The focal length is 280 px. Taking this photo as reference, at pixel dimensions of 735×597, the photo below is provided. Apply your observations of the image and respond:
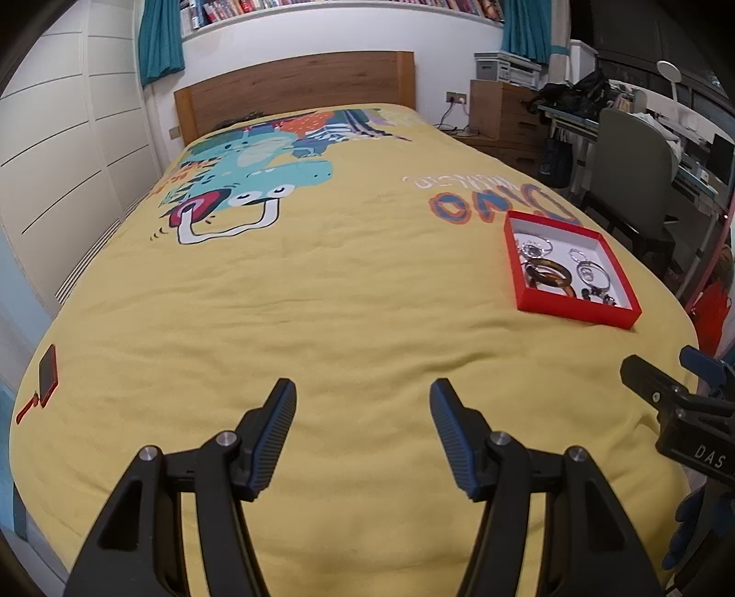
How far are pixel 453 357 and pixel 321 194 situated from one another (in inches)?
17.25

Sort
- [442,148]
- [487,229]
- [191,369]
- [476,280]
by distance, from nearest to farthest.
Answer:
[191,369], [476,280], [487,229], [442,148]

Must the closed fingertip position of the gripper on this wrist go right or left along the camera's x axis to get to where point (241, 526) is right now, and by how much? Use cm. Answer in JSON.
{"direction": "left", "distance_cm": 2.7}

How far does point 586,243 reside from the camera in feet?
1.279

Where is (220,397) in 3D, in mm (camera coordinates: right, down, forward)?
(-148, 91, 254)

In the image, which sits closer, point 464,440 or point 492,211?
point 464,440

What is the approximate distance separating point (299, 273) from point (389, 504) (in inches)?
11.70

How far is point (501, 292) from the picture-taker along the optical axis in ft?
1.082

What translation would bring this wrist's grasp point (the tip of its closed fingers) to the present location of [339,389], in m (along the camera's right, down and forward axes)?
(-0.022, 0.040, 0.125)

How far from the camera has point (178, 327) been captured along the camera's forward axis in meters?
0.320

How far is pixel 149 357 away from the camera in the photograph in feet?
0.943

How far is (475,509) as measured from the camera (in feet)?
0.535

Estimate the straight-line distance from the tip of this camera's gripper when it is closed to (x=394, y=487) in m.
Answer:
0.119

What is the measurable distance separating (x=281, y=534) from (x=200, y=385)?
0.179 m

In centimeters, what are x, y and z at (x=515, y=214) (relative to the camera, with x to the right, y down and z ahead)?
(26.1, -16.4, 41.6)

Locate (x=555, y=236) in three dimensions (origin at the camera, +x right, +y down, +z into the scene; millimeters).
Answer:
(343, -131, 410)

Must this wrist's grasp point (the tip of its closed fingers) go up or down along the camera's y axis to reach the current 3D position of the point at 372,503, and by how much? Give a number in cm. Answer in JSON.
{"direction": "down", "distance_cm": 11.3}

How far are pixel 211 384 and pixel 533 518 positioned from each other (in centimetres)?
32.9

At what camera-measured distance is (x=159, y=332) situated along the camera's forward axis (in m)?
0.316

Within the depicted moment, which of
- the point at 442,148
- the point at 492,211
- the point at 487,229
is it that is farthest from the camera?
the point at 442,148

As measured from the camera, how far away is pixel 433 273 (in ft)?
1.169

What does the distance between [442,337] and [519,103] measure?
1.867 m

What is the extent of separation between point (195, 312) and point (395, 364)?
271mm

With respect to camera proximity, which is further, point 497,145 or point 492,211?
point 497,145

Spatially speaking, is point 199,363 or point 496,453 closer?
point 496,453

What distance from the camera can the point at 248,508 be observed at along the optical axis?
0.178m

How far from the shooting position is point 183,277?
1.292 feet
